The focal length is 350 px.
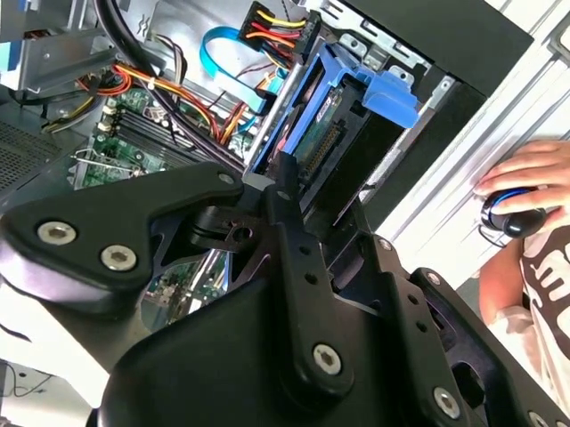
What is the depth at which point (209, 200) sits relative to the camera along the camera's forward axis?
0.100 meters

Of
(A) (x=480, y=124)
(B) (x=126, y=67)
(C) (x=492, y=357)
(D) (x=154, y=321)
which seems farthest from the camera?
(D) (x=154, y=321)

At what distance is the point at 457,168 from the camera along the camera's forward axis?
0.415 meters

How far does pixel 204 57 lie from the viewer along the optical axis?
19.7 cm

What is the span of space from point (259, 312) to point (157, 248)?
36 millimetres

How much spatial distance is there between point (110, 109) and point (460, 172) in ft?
1.292

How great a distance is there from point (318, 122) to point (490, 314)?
2.305ft

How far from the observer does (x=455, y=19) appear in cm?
18.2

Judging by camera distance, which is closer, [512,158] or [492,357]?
[492,357]

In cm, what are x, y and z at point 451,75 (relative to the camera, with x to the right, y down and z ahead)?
(9.5, -7.8, 19.9)

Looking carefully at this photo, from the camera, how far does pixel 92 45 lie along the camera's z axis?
28.8 centimetres

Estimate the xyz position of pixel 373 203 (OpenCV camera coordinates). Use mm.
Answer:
(61, -6, 241)

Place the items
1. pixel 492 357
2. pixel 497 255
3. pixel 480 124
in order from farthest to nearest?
1. pixel 497 255
2. pixel 480 124
3. pixel 492 357

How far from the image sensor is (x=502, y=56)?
0.190 meters

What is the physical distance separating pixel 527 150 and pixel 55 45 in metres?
0.450

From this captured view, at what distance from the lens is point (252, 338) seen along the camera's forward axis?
0.069m

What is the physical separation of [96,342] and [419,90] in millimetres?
208

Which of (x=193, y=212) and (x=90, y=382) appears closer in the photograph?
(x=90, y=382)

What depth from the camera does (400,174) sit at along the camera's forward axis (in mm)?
229

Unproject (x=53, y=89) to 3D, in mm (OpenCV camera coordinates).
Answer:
(-233, -124, 353)

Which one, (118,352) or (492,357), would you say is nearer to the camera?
(118,352)

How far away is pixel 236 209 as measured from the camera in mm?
107

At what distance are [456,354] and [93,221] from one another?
0.335 ft
